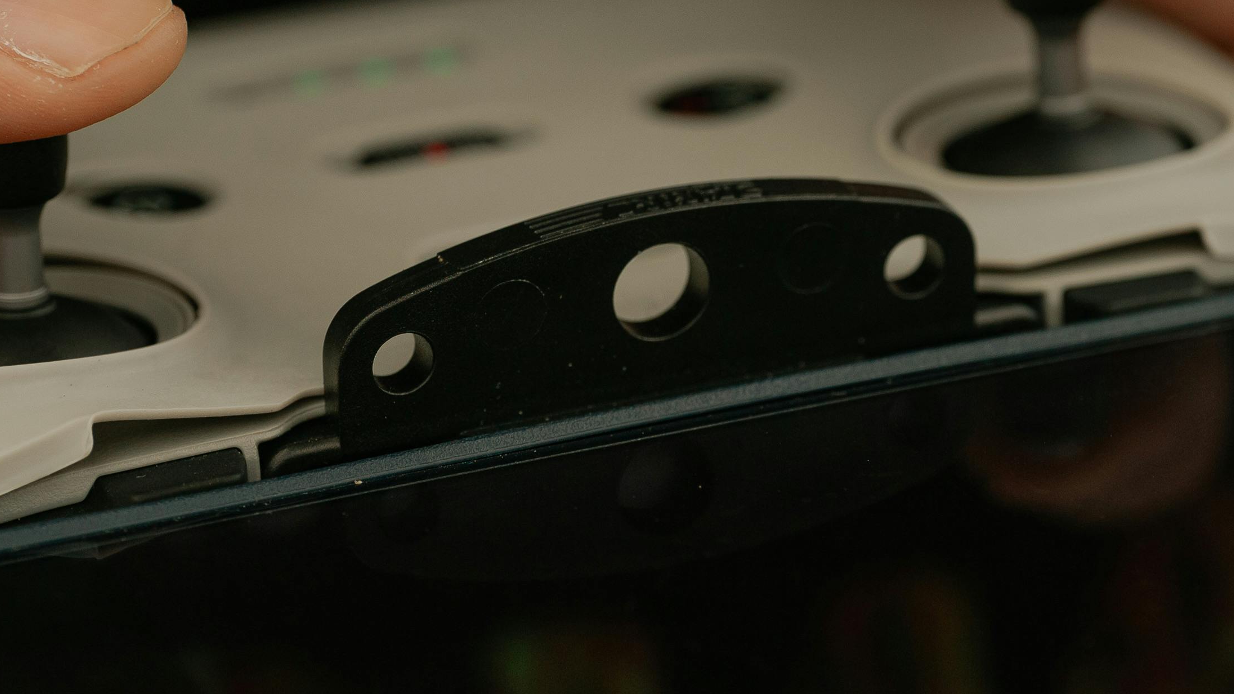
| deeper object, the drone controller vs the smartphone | the drone controller |
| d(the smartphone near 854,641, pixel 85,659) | 5.5cm |
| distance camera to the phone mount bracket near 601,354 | 33.4cm |
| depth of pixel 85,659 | 30.2cm |
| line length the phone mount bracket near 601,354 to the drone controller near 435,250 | 3.3cm |
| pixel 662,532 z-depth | 31.7cm |
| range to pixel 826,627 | 30.4cm |
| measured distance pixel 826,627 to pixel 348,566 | 3.7cm |
